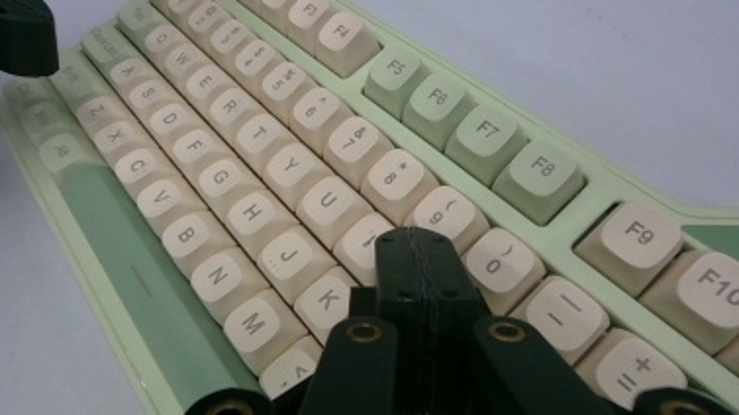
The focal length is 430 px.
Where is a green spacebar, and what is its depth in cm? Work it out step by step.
Location: (200, 365)
Endpoints: (125, 306), (177, 271)
Apparent span = √((177 - 125)² + (306 - 271)²) = 63 px
Physical span ≈ 1.8 cm
Distance from the camera = focal length · physical span / apparent span = 430 · 1.8 / 63 = 12.3 cm
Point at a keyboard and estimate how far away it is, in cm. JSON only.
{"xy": [244, 132], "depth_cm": 14.4}
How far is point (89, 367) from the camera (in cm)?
14.6
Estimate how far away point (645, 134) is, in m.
0.156
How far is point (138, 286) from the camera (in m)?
0.126
